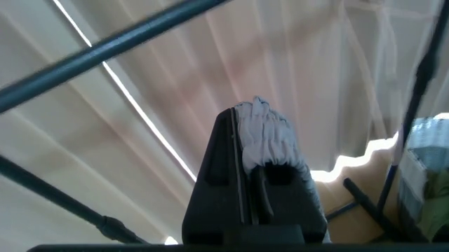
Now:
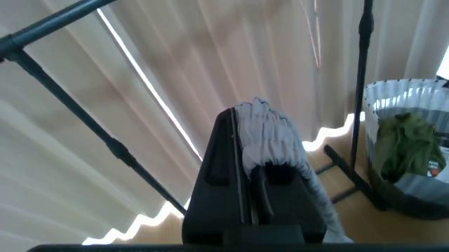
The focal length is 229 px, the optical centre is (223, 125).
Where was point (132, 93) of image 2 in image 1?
[131, 134]
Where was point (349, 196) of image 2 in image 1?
[376, 243]
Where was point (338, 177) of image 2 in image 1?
[363, 219]
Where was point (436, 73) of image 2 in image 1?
out of view
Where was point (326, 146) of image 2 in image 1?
[346, 179]
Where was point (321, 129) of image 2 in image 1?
[339, 157]
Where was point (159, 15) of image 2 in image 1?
[165, 47]
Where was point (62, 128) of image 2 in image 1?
[48, 174]
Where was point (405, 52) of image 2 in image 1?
[438, 78]
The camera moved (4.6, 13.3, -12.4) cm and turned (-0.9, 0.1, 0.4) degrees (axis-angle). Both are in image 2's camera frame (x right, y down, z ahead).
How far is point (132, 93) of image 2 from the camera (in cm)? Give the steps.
In image 1: (131, 134)
Lens distortion: small
Without the rotation = (131, 134) rotated by (0.9, -0.1, -0.4) degrees = (131, 131)
Parallax in y = 131 − 93 = 38 px
Pixels from centre = 131 − 125 = 6 px
Depth = (focal length × move down − pixels from centre × move ahead) ÷ parallax = (229 × 13.3 − 6 × (-12.4)) ÷ 38 = (3045.7 − (-74.4)) ÷ 38 = 3120.1 ÷ 38 = 82.1 cm
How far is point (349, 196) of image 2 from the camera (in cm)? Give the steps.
In image 1: (376, 243)
Lens distortion: small
Without the rotation = (376, 243) rotated by (0.9, -0.1, -0.4) degrees = (375, 237)
Parallax in y = 237 − 196 = 41 px
Pixels from centre = 237 − 125 = 112 px
Depth = (focal length × move down − pixels from centre × move ahead) ÷ parallax = (229 × 13.3 − 112 × (-12.4)) ÷ 41 = (3045.7 − (-1388.8)) ÷ 41 = 4434.5 ÷ 41 = 108.2 cm
